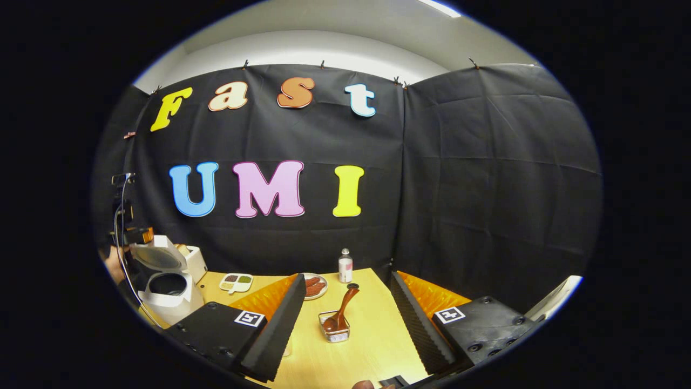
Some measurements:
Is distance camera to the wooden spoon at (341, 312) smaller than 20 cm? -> nope
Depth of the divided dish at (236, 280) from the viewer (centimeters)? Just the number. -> 60
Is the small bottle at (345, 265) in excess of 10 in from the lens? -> yep
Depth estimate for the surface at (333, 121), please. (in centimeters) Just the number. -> 86
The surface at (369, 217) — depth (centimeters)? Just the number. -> 98
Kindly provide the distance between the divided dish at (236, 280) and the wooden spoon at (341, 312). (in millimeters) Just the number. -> 560
